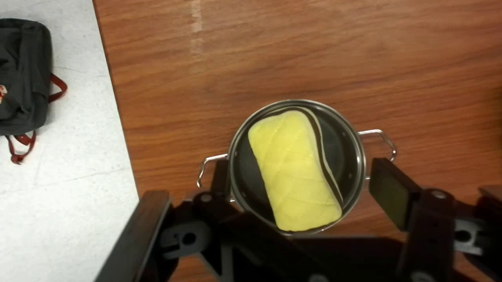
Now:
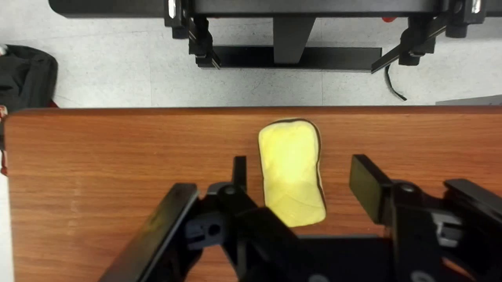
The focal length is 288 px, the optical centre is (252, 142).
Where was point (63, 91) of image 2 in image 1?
[62, 61]
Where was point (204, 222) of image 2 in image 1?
on the gripper
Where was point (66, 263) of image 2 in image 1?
[201, 121]
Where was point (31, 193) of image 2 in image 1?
[142, 40]
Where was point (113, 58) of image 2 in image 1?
hidden
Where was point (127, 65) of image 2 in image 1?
hidden
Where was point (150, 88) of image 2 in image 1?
hidden
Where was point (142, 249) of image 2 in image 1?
on the gripper
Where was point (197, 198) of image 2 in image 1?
on the gripper
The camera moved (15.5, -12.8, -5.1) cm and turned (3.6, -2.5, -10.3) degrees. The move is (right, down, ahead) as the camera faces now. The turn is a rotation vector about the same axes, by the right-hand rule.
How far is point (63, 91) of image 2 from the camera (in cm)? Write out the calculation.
Match in image 1: (62, 61)
Lens distortion: small
With the camera's turn undone = (62, 61) rotated by (-3.6, 2.5, 10.3) degrees = (98, 52)
Disparity in y = 52 - 91 = -39 px
Pixels from centre = 52 - 142 = -90 px
Depth = (focal length × move down - pixels from centre × move ahead) / disparity = (288 × (-12.8) - (-90) × (-5.1)) / (-39) = (-3686.4 - 459) / (-39) = -4145.4 / (-39) = 106.3 cm
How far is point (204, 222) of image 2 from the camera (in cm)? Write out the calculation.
Match in image 1: it moves with the camera, so can't triangulate
Estimated depth ≈ 11.2 cm
